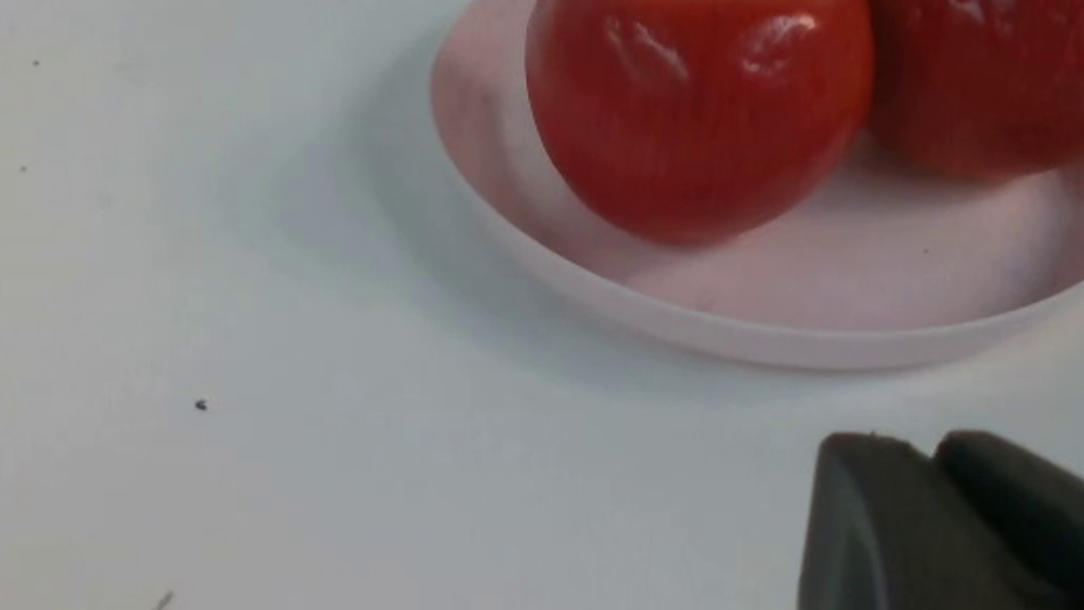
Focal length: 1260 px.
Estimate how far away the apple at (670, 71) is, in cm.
27.4
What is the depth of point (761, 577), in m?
0.245
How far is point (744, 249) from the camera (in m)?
0.313
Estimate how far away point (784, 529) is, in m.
0.253
